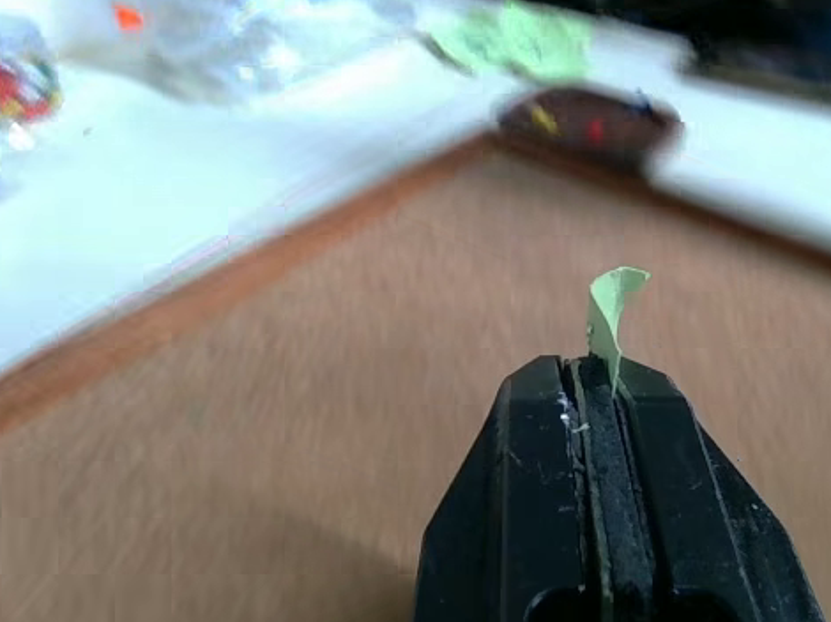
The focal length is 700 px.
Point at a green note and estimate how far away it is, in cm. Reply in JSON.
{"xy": [540, 45], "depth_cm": 50.8}
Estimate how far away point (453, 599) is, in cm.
5.7
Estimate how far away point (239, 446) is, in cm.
18.5
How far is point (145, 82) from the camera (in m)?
0.40
